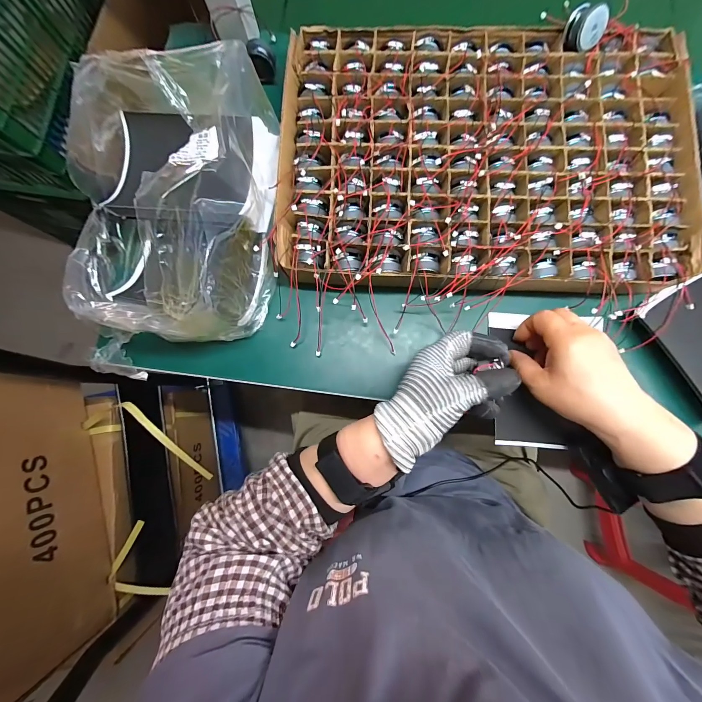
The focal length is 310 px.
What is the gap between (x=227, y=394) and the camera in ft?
3.14

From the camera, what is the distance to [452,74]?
0.33 m

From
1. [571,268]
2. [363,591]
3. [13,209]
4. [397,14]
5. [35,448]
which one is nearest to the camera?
[363,591]

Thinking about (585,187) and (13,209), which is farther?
(13,209)

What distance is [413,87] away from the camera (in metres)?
0.34

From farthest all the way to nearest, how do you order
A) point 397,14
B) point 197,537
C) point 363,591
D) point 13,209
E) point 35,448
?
point 13,209, point 397,14, point 35,448, point 197,537, point 363,591

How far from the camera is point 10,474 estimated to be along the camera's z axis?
41.7cm

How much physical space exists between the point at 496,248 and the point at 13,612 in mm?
720

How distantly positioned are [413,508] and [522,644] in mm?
141

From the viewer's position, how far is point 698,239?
30.0 centimetres

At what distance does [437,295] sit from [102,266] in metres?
0.34

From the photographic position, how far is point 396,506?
29.6cm

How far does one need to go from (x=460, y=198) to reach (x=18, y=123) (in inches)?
32.64

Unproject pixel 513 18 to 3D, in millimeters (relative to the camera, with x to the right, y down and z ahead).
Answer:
(298, -610, 560)

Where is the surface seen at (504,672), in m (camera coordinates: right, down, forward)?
(0.080, 0.168, 0.160)

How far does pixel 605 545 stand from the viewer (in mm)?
934

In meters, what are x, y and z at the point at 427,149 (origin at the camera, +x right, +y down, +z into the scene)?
(0.080, -0.213, 0.324)

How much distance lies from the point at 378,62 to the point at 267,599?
20.49 inches

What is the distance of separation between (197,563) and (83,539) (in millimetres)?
422

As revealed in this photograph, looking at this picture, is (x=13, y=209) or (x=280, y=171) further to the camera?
(x=13, y=209)

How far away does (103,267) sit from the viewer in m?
0.31

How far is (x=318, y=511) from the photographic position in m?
0.25

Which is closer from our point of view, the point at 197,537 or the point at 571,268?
the point at 197,537
